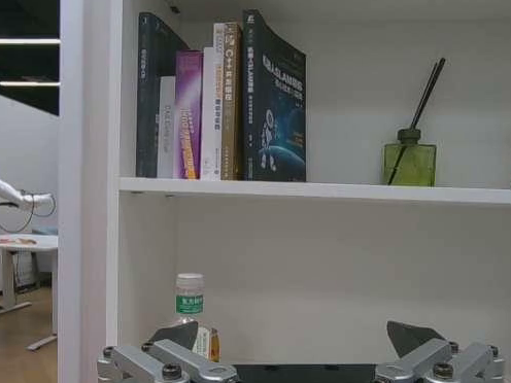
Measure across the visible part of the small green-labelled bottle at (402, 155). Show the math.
Physical size ≈ 9.2 cm
Edge pixels: (382, 155), (435, 157)
Apparent size = √((435 − 382)² + (157 − 155)²) = 53 px
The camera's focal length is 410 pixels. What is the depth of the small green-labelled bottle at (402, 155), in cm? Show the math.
Distance from the camera = focal length × physical size ÷ apparent size = 410 × 9.2 ÷ 53 = 71.2 cm
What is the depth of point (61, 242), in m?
0.842
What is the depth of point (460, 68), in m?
0.743
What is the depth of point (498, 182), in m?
0.656
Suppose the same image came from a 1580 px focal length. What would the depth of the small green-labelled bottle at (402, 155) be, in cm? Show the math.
Distance from the camera = focal length × physical size ÷ apparent size = 1580 × 9.2 ÷ 53 = 274.3 cm
